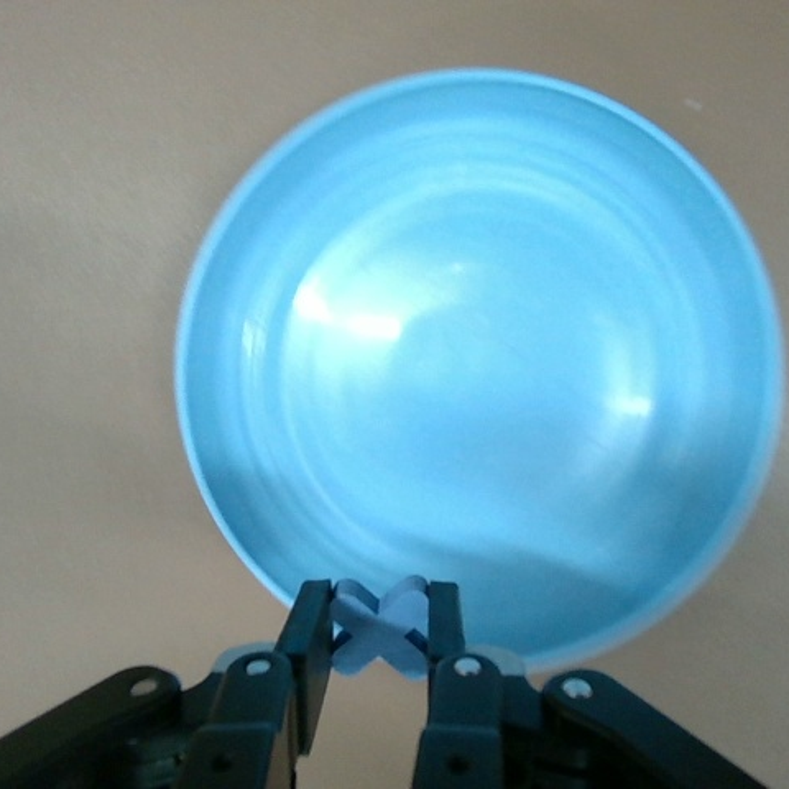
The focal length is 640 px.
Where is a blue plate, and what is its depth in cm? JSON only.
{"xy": [480, 362], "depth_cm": 23.1}
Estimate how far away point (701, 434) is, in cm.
22.2
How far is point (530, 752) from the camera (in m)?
0.108
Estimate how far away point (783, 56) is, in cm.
22.6
